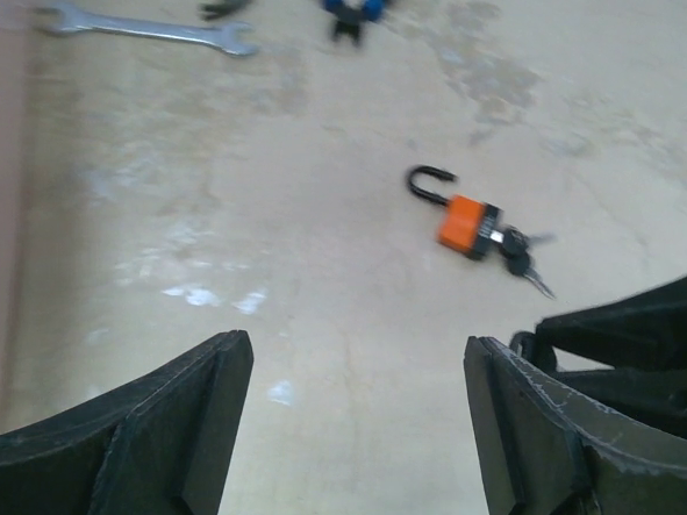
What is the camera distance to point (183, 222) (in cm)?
38.8

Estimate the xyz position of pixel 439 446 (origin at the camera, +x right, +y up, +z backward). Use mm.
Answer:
(71, -138, -359)

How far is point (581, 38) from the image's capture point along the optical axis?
1.648 ft

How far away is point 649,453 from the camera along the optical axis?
0.201ft

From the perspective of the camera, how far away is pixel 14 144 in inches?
14.37

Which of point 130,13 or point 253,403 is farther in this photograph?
point 130,13

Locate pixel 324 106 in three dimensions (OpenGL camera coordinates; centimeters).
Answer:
(-1.5, 13.1, -43.6)

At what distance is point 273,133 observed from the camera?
42.2 centimetres

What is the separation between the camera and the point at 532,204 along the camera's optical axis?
43.2 cm

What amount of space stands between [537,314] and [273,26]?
0.343 meters

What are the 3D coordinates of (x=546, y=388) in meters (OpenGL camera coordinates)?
(0.040, -0.026, -0.094)

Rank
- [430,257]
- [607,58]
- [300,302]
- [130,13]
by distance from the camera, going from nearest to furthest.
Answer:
[300,302], [430,257], [130,13], [607,58]

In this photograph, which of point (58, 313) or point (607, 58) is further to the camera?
point (607, 58)

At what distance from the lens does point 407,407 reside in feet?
1.197

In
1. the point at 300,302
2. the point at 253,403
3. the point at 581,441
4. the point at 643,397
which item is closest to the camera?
the point at 581,441

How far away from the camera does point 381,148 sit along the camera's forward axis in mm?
431

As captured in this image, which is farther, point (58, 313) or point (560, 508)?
point (58, 313)

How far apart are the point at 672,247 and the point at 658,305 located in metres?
0.313

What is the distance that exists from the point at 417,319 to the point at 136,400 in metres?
0.310

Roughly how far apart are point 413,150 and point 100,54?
0.270m

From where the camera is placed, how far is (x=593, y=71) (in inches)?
19.32

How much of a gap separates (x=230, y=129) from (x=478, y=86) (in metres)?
0.232

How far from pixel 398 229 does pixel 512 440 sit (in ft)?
1.045
